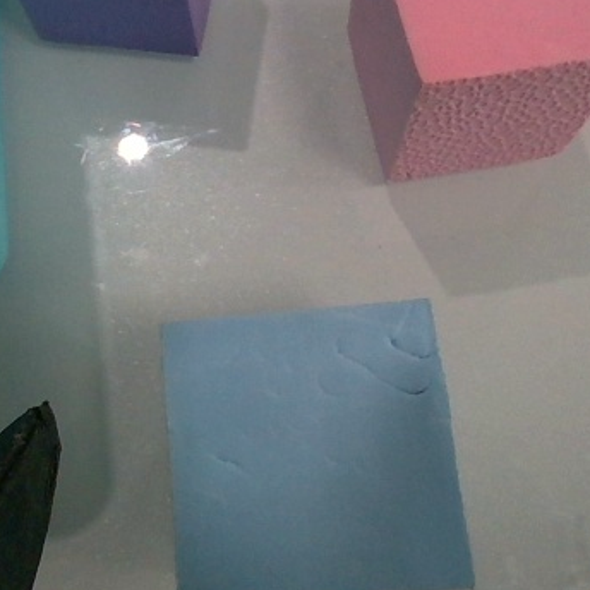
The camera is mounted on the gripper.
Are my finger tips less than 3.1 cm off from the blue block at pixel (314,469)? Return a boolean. false
